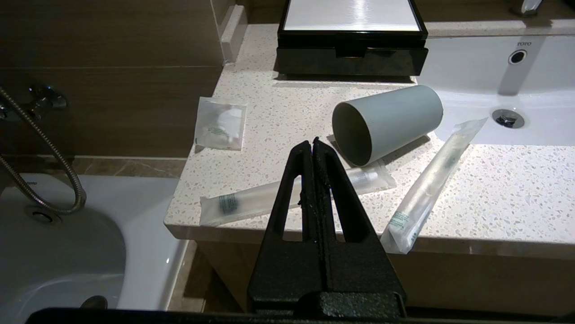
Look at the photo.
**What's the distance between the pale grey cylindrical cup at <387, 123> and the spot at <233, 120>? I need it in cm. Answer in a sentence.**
I'd say 20.1 centimeters.

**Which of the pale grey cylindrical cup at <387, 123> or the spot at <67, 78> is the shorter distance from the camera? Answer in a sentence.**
The pale grey cylindrical cup at <387, 123> is closer to the camera.

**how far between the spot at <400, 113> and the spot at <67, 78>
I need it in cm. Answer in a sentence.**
My estimate is 60.4 centimeters.

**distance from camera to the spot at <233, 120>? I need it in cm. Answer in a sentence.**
Its depth is about 39.8 centimeters.

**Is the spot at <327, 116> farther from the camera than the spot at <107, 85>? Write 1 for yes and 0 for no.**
0

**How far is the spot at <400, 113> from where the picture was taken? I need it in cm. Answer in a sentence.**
It's roughly 31.4 centimeters from the lens.

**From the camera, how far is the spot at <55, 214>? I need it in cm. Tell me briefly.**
Somewhere near 67.6 centimeters.

